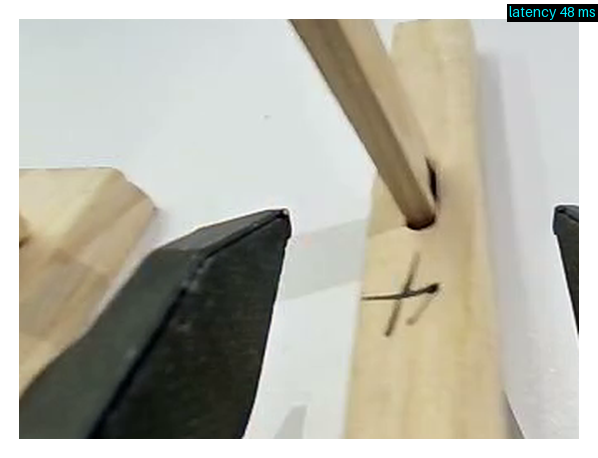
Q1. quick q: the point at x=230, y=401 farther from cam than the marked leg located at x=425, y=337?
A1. No

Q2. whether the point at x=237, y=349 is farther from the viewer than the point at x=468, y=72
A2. No

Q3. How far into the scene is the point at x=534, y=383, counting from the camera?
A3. It's 132 mm away.

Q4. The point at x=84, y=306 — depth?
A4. I'd say 212 mm.

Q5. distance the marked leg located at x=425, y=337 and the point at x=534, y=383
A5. It's about 42 mm.

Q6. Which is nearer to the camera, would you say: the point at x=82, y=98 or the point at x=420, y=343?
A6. It's the point at x=420, y=343.

